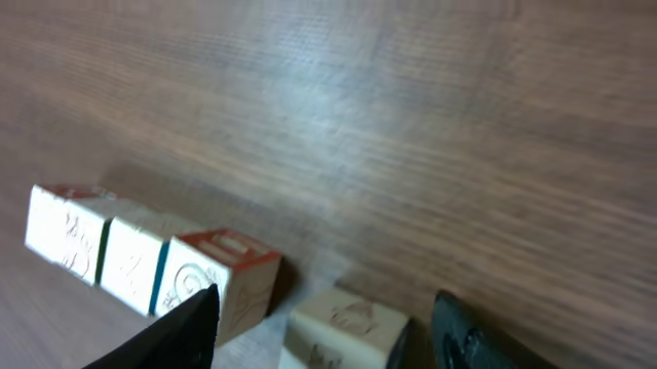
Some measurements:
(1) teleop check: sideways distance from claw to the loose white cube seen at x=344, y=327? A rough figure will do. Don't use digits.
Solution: Right six millimetres
